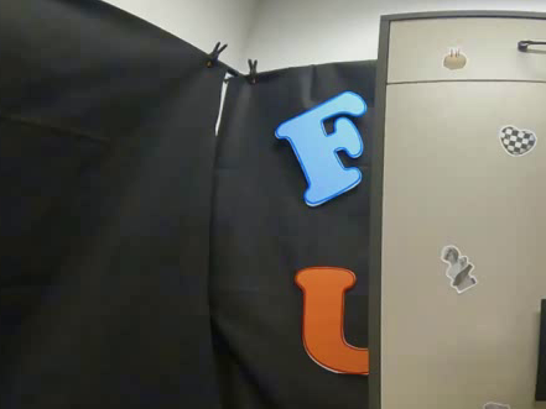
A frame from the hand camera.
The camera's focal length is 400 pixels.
The estimated depth of point (165, 231) from the camera is 940 mm.
Taking depth into account, point (419, 145) and point (482, 17) are 269 mm apart.
The camera is separated from point (209, 129) by 1078 mm.
The distance between the lens and point (542, 57) is 427 mm.
A string stretched from point (209, 129) to point (384, 10) would measure 935 mm.
From the camera's viewpoint, the closer of point (482, 17) and point (275, 59) is point (482, 17).
